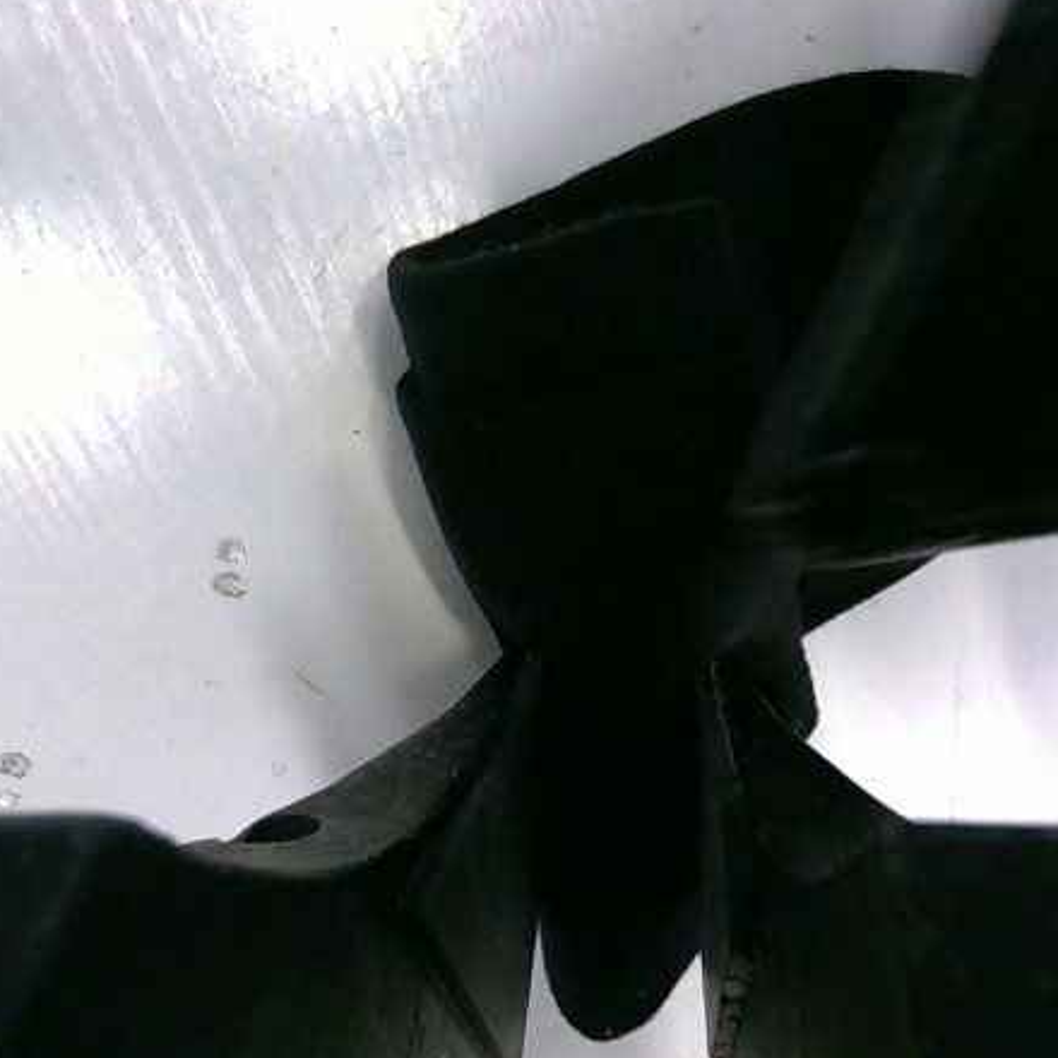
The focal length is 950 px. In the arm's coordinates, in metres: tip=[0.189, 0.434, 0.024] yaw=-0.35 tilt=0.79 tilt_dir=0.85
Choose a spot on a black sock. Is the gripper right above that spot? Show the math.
Black sock: pixel (566, 378)
Going straight down, the gripper lands at: (623, 658)
Offset right in the image ≈ -0.014 m
Offset up in the image ≈ 0.043 m
Image right, in the arm's axes = (cos(yaw), sin(yaw)) = (cos(-0.35), sin(-0.35)) = (0.939, -0.343)
Image up, in the arm's axes = (-sin(yaw), cos(yaw)) = (0.343, 0.939)
Move = offset right × image right + offset up × image up = -0.014 × (0.939, -0.343) + 0.043 × (0.343, 0.939) = (0.002, 0.045) m
New position = tip + move = (0.189, 0.434) + (0.002, 0.045) = (0.191, 0.479) m
Distance to move = √(0.002² + 0.045²) = 0.045 m
Lined up (within 0.02 m)? 0.045 ≥ 0.02, so no
